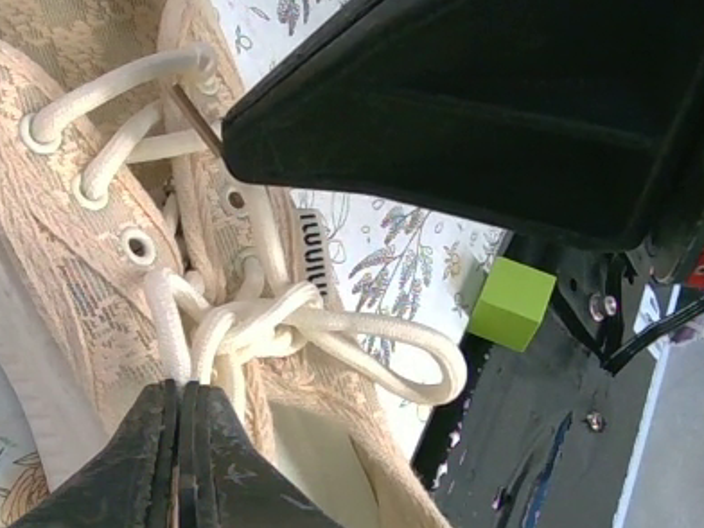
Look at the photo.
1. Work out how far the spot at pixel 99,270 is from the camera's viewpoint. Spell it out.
one hundred forty-nine millimetres
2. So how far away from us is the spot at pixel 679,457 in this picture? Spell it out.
four hundred fifty-four millimetres
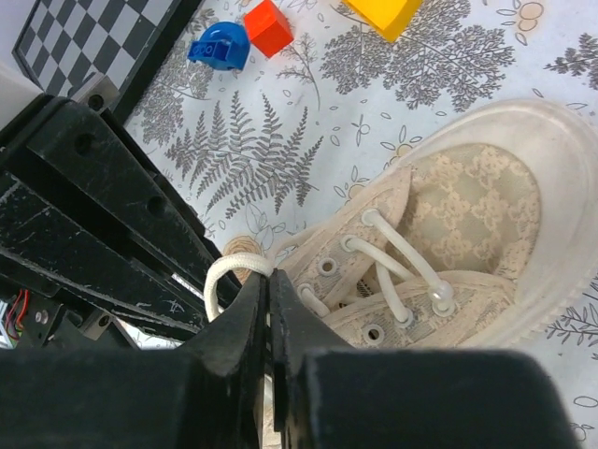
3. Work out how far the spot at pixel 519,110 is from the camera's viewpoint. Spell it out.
one hundred seventy-one millimetres
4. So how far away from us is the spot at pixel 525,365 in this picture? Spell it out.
thirty-four millimetres
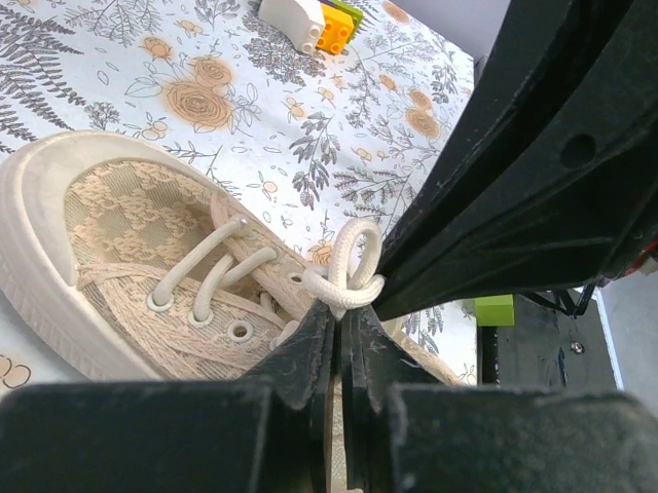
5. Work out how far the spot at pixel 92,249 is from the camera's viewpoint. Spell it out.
one hundred sixty-seven millimetres
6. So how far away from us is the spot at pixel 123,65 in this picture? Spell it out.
two hundred ninety-three millimetres
